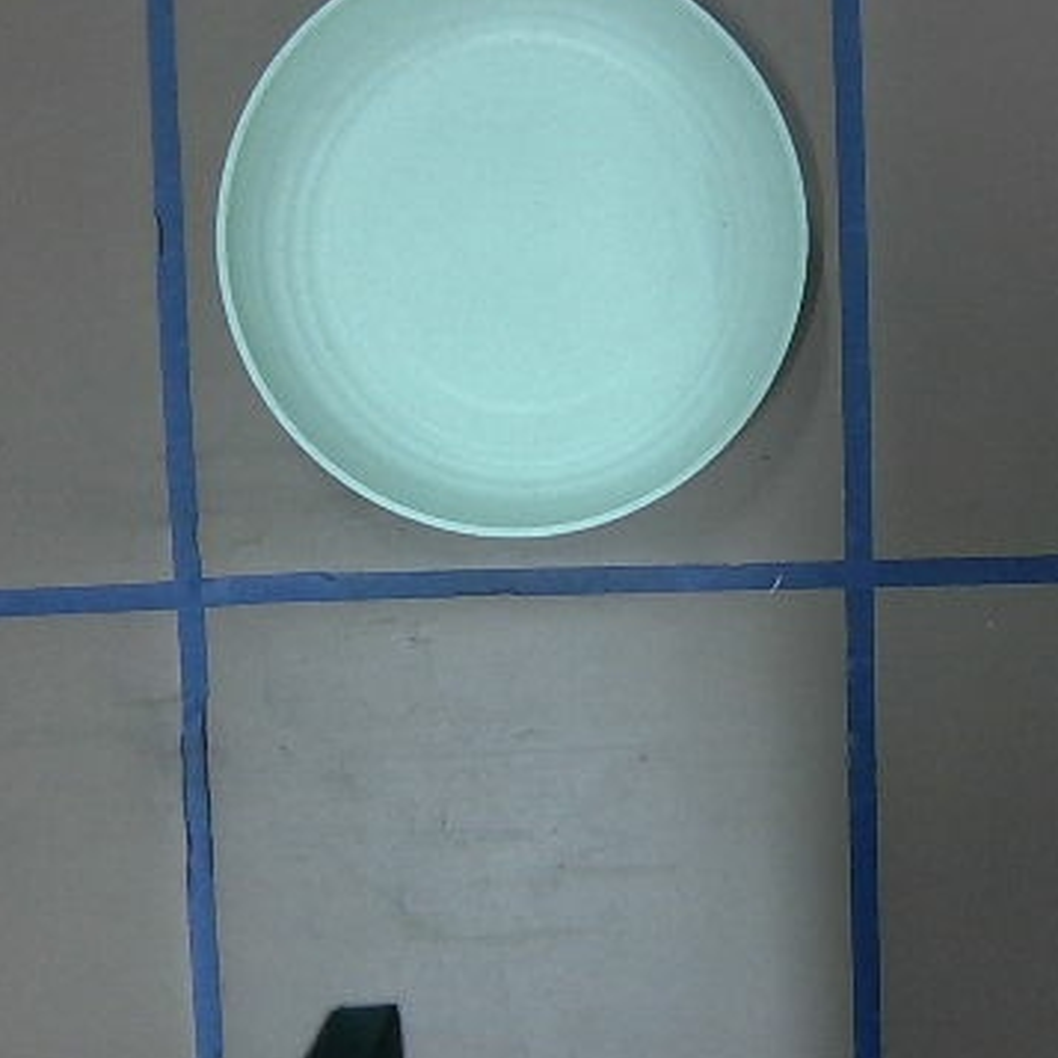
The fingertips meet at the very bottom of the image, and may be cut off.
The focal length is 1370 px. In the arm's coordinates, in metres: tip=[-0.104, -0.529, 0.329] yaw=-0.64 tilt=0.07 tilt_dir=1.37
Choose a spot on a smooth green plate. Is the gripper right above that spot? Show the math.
Smooth green plate: at (511, 203)
Where the gripper would land: (770, 658)
Offset right in the image ≈ -0.090 m
Offset up in the image ≈ 0.164 m
Image right, in the arm's axes = (cos(yaw), sin(yaw)) = (cos(-0.64), sin(-0.64)) = (0.802, -0.597)
Image up, in the arm's axes = (-sin(yaw), cos(yaw)) = (0.597, 0.802)
Move = offset right · image right + offset up · image up = -0.090 · (0.802, -0.597) + 0.164 · (0.597, 0.802) = (0.026, 0.185) m
Target = tip + move = (-0.104, -0.529) + (0.026, 0.185) = (-0.078, -0.344) m
Length of the move = √(0.026² + 0.185²) = 0.187 m
Lined up (within 0.02 m)? 0.187 ≥ 0.02, so no
